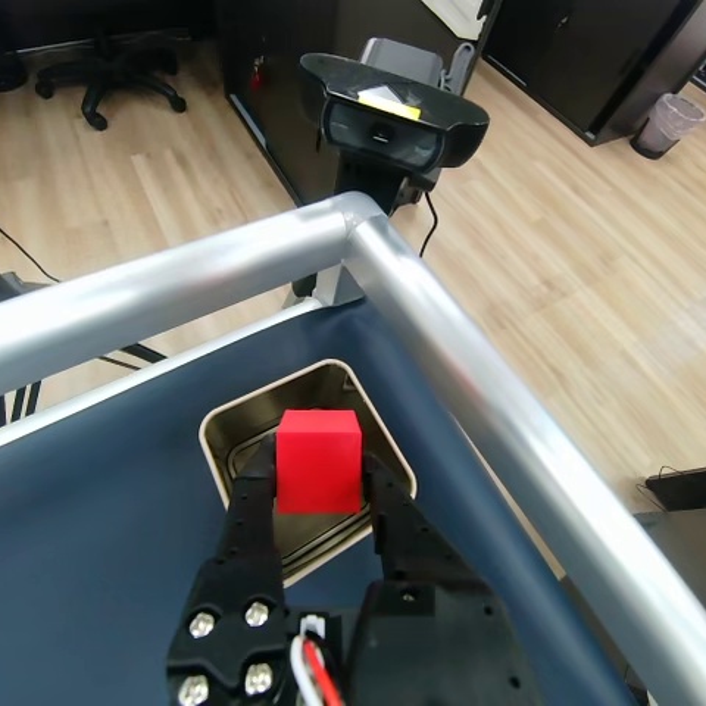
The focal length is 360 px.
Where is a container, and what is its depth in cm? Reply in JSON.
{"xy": [675, 116], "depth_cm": 147.1}
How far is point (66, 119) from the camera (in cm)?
112.0
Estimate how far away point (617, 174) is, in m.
1.502
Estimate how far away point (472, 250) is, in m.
1.202
